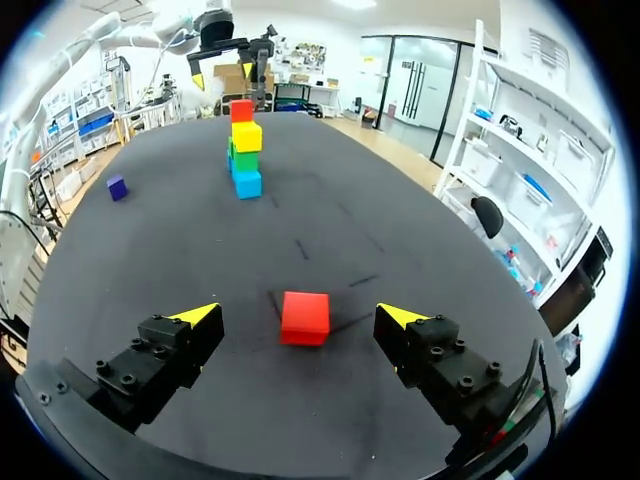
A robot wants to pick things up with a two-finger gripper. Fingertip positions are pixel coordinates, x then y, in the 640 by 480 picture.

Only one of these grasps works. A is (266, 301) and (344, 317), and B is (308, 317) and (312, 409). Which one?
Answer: A

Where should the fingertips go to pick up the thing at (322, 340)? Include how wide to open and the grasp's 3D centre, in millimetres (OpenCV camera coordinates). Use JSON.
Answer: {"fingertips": [[267, 322], [337, 326]], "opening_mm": 52, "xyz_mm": [-3, 67, 144]}

